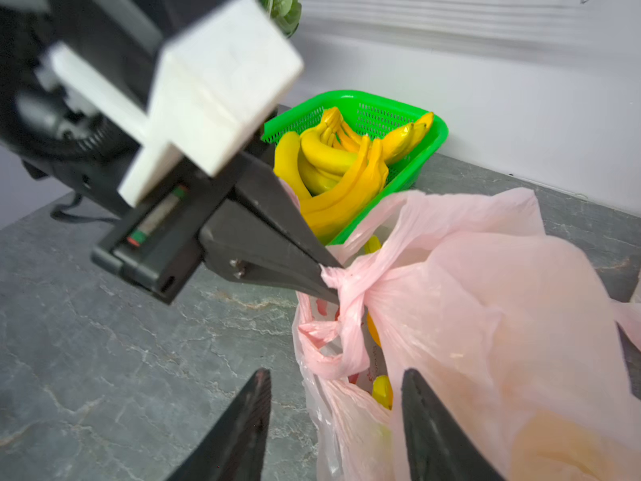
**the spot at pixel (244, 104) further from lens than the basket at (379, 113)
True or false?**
false

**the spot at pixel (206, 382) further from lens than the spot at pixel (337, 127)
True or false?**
false

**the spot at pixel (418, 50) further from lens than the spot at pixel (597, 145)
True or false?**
true

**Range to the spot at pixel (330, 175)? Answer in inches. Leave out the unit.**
15.4

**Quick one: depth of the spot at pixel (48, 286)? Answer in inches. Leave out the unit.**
16.3

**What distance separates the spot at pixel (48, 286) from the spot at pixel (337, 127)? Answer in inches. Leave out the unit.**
19.8

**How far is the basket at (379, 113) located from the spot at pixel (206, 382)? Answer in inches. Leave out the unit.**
18.7

